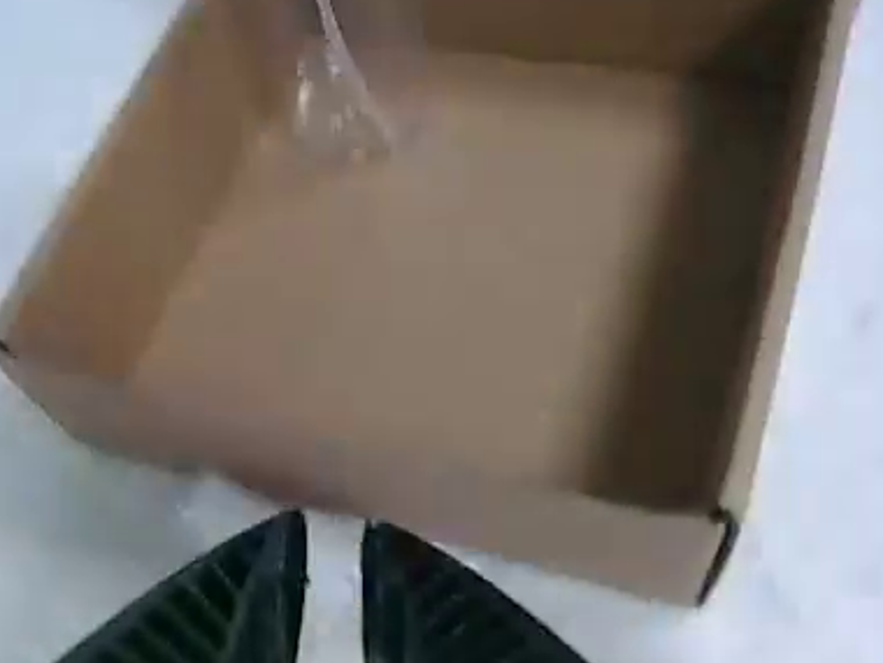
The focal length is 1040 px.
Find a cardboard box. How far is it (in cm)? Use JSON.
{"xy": [500, 336], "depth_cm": 27.4}
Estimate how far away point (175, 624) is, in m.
0.116
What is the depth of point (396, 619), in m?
0.127
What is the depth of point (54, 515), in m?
0.263
